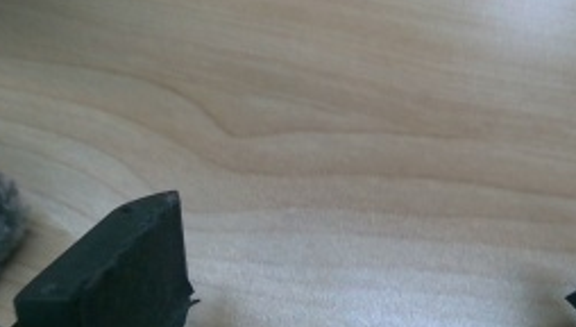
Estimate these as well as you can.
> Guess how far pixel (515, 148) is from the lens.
~4.9 inches.
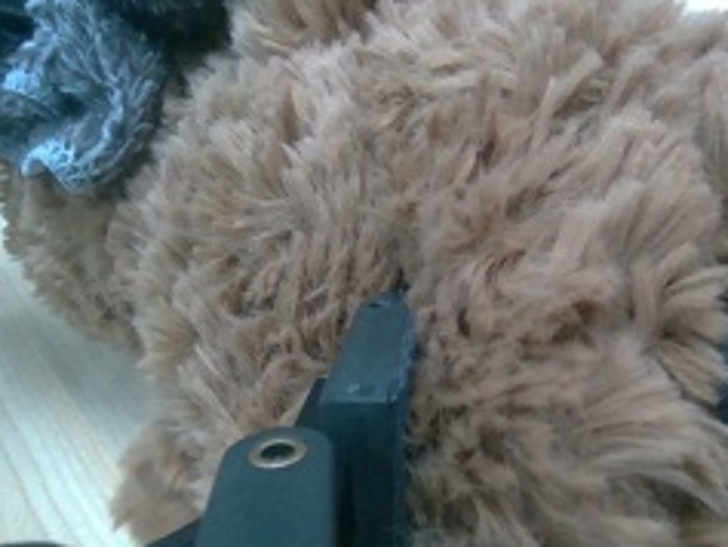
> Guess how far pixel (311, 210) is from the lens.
~3.9 inches.
